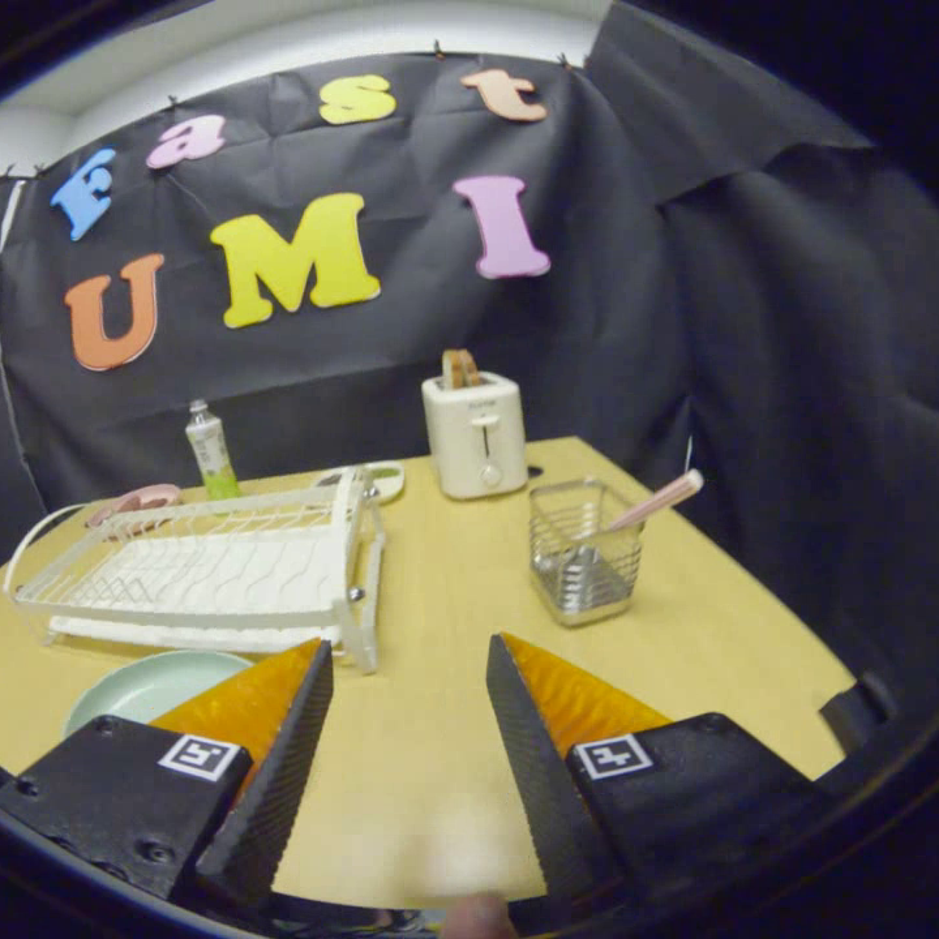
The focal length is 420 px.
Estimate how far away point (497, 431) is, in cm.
55.2
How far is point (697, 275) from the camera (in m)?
0.69
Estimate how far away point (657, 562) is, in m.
0.38
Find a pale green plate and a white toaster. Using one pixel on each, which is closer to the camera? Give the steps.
Pale green plate: at (149, 684), depth: about 25.5 cm
White toaster: at (475, 431), depth: about 55.3 cm
Comparison: 25.5 < 55.3
Closer to the camera: pale green plate
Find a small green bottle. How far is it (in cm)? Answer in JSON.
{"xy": [210, 451], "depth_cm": 63.4}
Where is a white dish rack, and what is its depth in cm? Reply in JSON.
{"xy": [209, 574], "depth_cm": 44.6}
